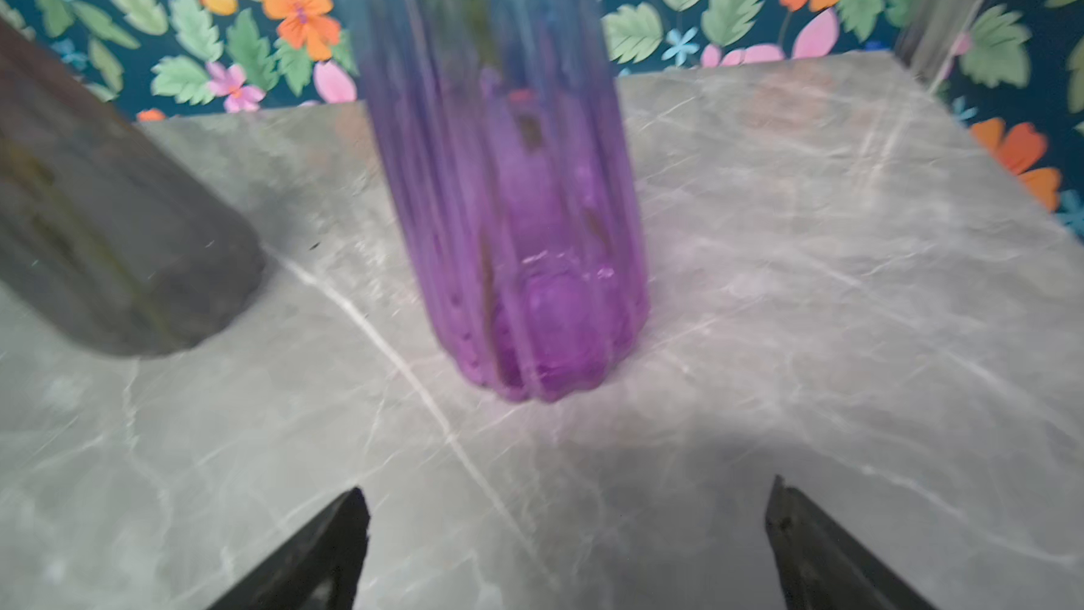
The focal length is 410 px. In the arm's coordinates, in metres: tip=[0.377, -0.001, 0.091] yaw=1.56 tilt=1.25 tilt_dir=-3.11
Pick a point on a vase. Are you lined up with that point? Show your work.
Vase: pixel (469, 3)
Where the gripper would land if it went straight down: (584, 587)
Error right in the picture ≈ -0.014 m
Error up in the picture ≈ 0.085 m
Picture right, in the arm's axes = (cos(yaw), sin(yaw)) = (cos(1.56), sin(1.56)) = (0.011, 1.000)
Picture up, in the arm's axes = (-sin(yaw), cos(yaw)) = (-1.000, 0.011)
Move = error right * picture right + error up * picture up = -0.014 * (0.011, 1.000) + 0.085 * (-1.000, 0.011) = (-0.085, -0.013) m
Target = tip + move = (0.377, -0.001) + (-0.085, -0.013) = (0.292, -0.014) m
Length of the move = sqrt((-0.085)^2 + (-0.013)^2) = 0.086 m
Lined up (within 0.02 m)? 0.086 >= 0.02, so no
